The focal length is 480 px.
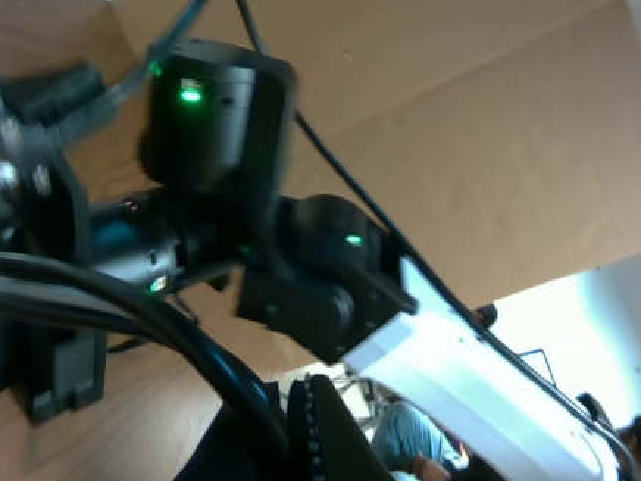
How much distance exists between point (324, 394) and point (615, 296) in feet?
13.07

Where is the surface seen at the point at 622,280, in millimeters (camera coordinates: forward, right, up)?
(3445, 2081, -273)

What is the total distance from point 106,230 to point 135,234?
0.01 m

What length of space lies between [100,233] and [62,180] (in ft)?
0.12

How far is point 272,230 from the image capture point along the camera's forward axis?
237 mm

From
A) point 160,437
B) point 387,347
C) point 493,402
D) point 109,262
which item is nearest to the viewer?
point 109,262

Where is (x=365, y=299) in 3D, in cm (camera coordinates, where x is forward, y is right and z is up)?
(23.7, 2.1, -2.9)

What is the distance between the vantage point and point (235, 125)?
8.16 inches

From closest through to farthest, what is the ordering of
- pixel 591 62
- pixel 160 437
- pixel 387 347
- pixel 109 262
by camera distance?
1. pixel 109 262
2. pixel 387 347
3. pixel 160 437
4. pixel 591 62

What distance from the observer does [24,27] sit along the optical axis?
625mm

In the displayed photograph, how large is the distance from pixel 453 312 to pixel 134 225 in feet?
0.61

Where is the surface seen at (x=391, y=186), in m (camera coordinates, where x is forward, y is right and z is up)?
(0.880, 0.128, 0.099)

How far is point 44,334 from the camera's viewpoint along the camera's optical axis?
0.18 m

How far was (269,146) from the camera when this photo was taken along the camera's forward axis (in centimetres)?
21.3

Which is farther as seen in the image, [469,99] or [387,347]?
[469,99]

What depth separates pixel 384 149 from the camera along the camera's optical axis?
863 mm

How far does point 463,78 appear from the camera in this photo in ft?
2.66

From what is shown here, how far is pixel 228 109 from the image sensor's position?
20.2 cm

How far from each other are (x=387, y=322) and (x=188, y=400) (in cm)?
52.3

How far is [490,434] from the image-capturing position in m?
0.29

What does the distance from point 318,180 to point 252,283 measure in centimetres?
68.1

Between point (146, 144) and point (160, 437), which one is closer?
point (146, 144)

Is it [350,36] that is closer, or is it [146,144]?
[146,144]
